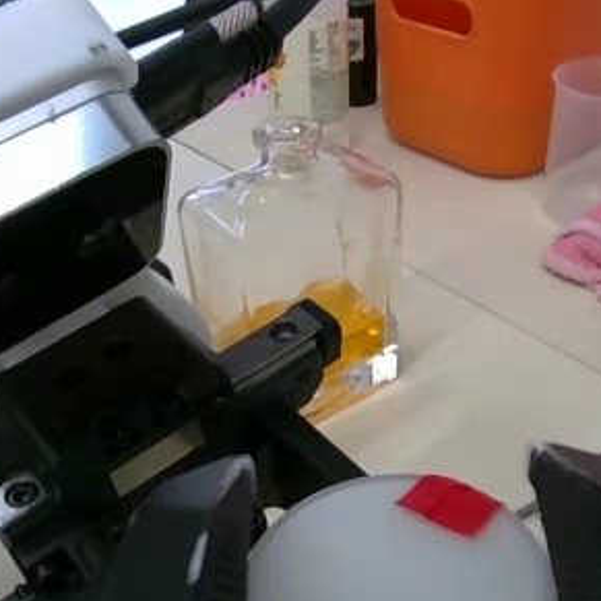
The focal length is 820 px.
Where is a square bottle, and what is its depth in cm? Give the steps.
Position in the image: (292, 261)
Edge pixels: (188, 268), (399, 268)
Size in the image = 399 - 188 = 211 px
Actual size ≈ 9.7 cm
Depth = focal length * actual size / size in the image = 820 * 9.7 / 211 = 37.7 cm
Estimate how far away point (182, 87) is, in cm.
12.1
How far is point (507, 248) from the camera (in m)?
0.521
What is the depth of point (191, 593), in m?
0.068
